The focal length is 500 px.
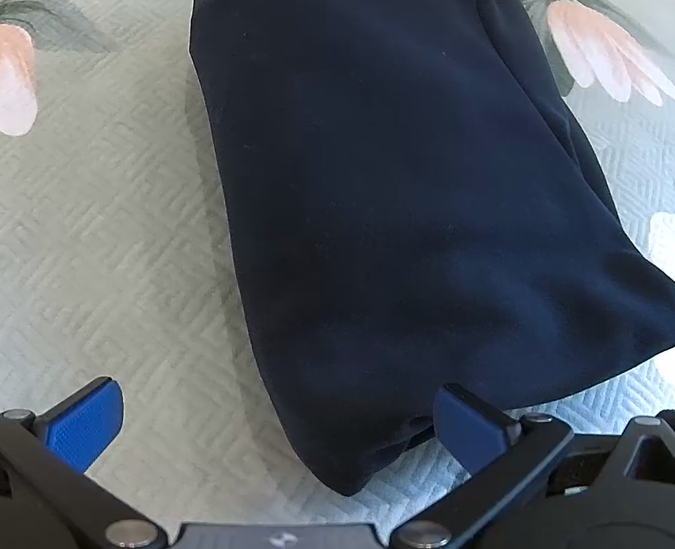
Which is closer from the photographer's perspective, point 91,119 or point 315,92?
point 315,92

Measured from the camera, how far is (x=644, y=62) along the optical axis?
0.468 m

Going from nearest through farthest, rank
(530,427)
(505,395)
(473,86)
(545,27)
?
(530,427) < (505,395) < (473,86) < (545,27)

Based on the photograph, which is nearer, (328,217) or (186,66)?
(328,217)

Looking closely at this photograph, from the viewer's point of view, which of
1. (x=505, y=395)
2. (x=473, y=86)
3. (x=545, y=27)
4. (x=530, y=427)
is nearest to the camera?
(x=530, y=427)

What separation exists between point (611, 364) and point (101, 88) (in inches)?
14.40

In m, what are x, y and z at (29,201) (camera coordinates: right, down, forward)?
(-0.196, -0.047, 0.278)

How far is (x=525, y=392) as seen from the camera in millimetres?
218

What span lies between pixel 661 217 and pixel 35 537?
0.468 metres

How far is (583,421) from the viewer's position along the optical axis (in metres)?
0.285

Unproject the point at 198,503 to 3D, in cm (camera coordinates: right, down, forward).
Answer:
(-6.7, 11.5, 22.8)

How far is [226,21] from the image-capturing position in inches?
10.11

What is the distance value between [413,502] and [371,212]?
14.9 cm

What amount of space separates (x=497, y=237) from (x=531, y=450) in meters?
0.163

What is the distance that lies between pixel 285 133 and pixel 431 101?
7.8cm

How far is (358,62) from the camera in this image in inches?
9.67

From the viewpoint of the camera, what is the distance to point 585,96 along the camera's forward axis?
1.358 feet

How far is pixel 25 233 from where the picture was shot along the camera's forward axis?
0.884ft

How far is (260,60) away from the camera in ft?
0.804

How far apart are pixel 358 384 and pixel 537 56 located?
0.258 meters

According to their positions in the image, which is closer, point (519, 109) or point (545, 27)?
point (519, 109)

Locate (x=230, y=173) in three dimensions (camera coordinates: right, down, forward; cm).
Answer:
(-5.2, -4.9, 24.0)

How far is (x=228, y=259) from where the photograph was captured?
0.925ft
